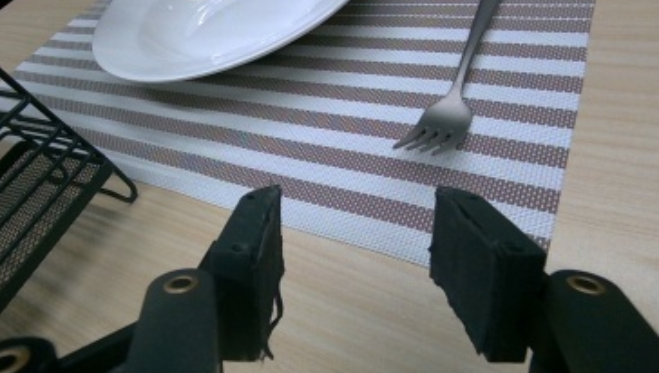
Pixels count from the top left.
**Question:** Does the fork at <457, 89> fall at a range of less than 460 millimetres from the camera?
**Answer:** yes

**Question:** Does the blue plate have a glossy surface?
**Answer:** The plate is white, and glossy.

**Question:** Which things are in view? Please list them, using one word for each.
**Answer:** Plate, fork, placemat, rack, table, gripper

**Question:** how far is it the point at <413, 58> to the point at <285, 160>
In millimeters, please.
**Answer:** around 96 millimetres

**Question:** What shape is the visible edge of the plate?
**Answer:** Curved and rounded.

